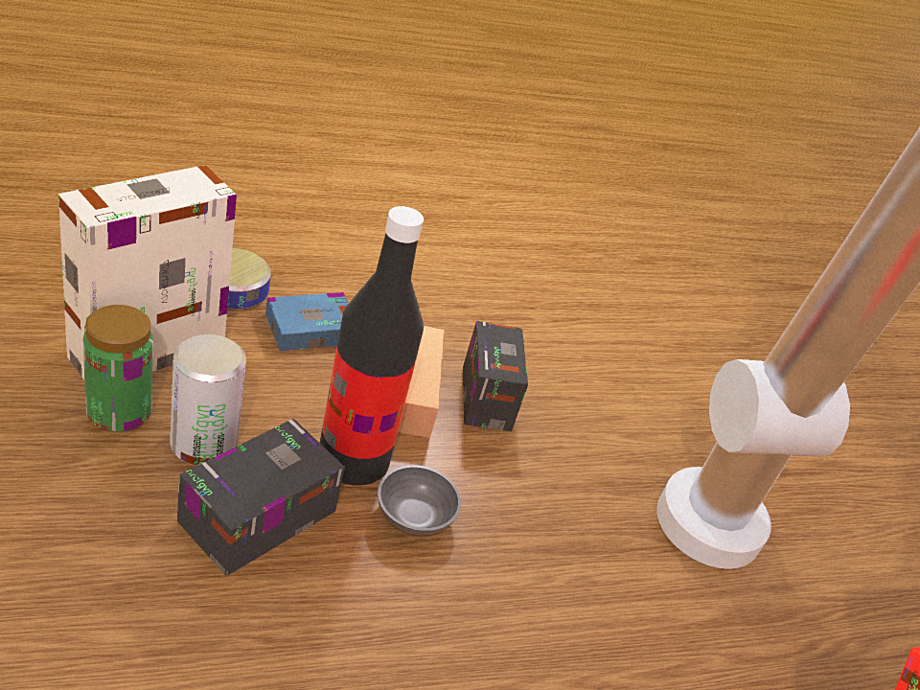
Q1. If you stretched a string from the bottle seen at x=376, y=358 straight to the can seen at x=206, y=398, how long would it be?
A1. 16.4 centimeters

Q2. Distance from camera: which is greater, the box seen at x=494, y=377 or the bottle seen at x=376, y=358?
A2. the box

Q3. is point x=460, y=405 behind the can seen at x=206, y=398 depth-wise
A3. yep

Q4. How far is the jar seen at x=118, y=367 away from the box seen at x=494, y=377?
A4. 38.2 centimeters

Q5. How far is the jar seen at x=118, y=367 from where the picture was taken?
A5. 88.9 centimeters

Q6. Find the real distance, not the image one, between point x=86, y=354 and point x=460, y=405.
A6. 40.8 centimeters

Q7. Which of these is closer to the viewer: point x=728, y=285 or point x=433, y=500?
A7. point x=433, y=500

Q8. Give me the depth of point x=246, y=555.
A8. 85.2 centimeters

